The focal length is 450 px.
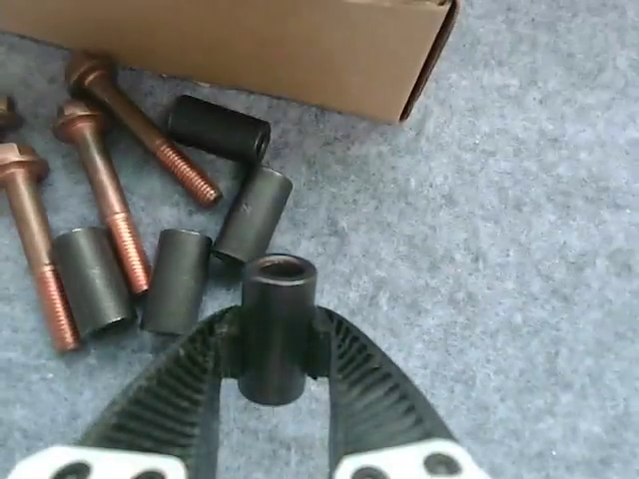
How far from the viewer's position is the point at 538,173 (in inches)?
7.18

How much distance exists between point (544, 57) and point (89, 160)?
0.191 m

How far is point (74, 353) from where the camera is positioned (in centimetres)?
15.2

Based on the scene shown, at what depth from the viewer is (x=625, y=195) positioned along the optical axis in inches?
7.16

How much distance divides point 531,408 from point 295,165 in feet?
0.403

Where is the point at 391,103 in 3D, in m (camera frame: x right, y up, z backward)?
(0.024, 0.051, -0.169)

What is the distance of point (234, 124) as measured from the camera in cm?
16.3

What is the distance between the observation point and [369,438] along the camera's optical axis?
8.1cm

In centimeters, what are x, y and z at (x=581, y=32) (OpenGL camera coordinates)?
(11.5, 9.4, -20.3)

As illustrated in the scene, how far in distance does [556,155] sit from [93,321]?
0.600ft

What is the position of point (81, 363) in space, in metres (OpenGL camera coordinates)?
(-0.082, -0.042, -0.151)

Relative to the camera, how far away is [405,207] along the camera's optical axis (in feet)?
0.573

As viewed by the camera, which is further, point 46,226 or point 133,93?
point 133,93

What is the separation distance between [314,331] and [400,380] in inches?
1.06

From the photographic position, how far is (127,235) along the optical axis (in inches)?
6.10

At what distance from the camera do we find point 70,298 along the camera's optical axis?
14.4 cm

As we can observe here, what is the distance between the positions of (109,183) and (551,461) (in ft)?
0.588

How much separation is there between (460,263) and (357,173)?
5.3cm

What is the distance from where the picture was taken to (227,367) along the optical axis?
0.364ft

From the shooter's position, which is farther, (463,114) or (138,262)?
(463,114)
